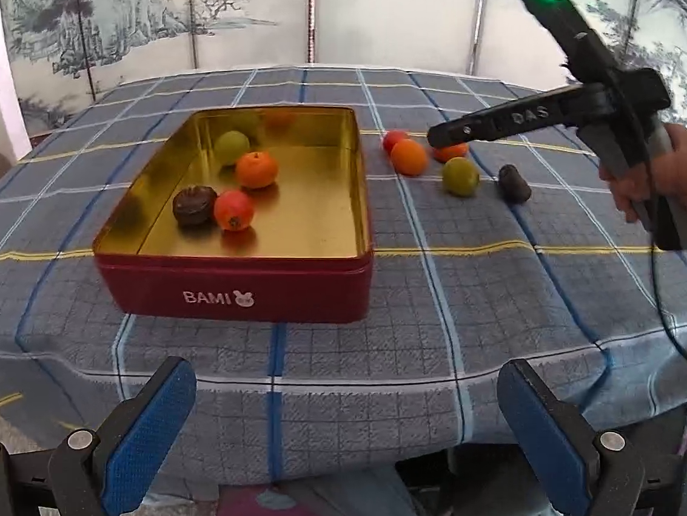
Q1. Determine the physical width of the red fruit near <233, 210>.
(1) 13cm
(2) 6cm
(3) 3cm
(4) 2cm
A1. 3

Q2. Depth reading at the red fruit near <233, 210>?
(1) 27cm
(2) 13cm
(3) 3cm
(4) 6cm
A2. 1

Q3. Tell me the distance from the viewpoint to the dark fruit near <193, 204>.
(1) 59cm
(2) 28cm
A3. 2

